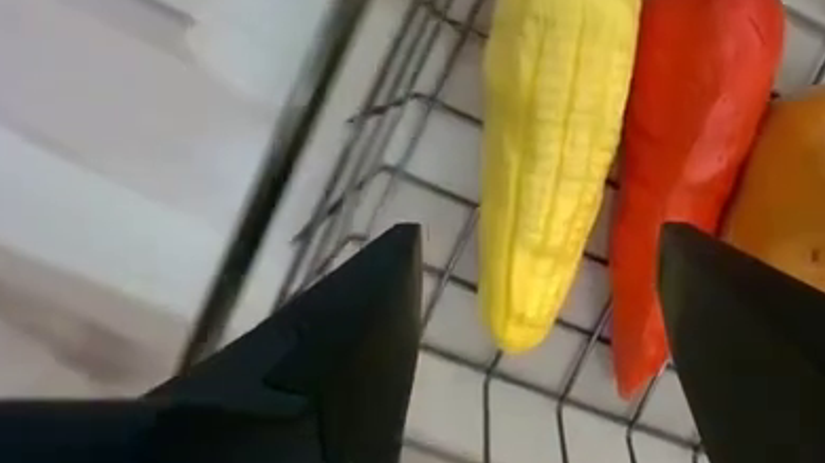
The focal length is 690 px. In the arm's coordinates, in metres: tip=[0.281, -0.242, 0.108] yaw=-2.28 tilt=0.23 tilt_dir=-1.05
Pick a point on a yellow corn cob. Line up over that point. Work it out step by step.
Yellow corn cob: pixel (567, 7)
Spot straight below the gripper: (508, 168)
Error right in the picture ≈ 0.015 m
Error up in the picture ≈ 0.044 m
Picture right, in the arm's axes = (cos(yaw), sin(yaw)) = (cos(-2.28), sin(-2.28)) = (-0.651, -0.759)
Picture up, in the arm's axes = (-sin(yaw), cos(yaw)) = (0.759, -0.651)
Move = error right × picture right + error up × picture up = 0.015 × (-0.651, -0.759) + 0.044 × (0.759, -0.651) = (0.024, -0.040) m
Goal = tip + move = (0.281, -0.242) + (0.024, -0.040) = (0.305, -0.282) m
Length of the move = √(0.024² + (-0.040)²) = 0.047 m
Lined up to begin with (within 0.02 m)? 0.047 ≥ 0.02, so no
